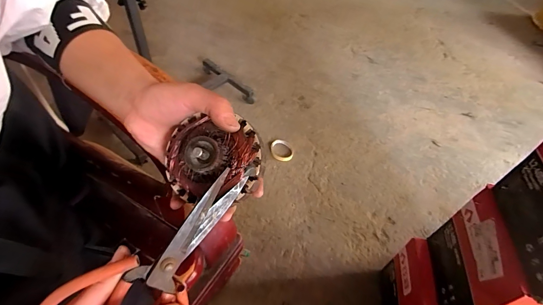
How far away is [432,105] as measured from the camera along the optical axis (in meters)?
1.274

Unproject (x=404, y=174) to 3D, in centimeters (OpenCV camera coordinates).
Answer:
(44.9, 7.3, 101.1)

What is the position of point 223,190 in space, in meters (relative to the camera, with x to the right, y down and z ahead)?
(-0.041, 0.032, 0.256)

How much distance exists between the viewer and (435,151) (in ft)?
3.603

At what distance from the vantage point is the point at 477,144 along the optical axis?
1126 millimetres

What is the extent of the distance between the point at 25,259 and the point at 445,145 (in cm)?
121.4

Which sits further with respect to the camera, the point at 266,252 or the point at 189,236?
the point at 266,252

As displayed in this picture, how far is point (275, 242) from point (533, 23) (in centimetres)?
207.6

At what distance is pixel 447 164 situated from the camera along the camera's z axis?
1.054m

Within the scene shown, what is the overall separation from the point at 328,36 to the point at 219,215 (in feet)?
4.989

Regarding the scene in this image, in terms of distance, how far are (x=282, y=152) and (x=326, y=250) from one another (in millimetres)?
364

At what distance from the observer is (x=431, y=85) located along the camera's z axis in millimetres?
1374

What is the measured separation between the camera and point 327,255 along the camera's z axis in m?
0.812

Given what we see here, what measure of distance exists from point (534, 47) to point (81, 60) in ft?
7.201

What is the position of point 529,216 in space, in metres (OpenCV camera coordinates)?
(0.356, 0.089, 0.415)

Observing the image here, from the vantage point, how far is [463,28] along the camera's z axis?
70.22 inches

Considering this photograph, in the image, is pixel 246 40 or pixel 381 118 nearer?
pixel 381 118

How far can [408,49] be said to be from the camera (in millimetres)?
1529

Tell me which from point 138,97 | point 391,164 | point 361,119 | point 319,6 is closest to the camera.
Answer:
point 138,97

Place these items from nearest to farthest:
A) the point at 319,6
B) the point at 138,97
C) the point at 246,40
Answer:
the point at 138,97 → the point at 246,40 → the point at 319,6

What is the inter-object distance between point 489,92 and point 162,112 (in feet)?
5.081

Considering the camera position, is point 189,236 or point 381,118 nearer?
point 189,236

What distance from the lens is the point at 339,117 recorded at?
1182mm
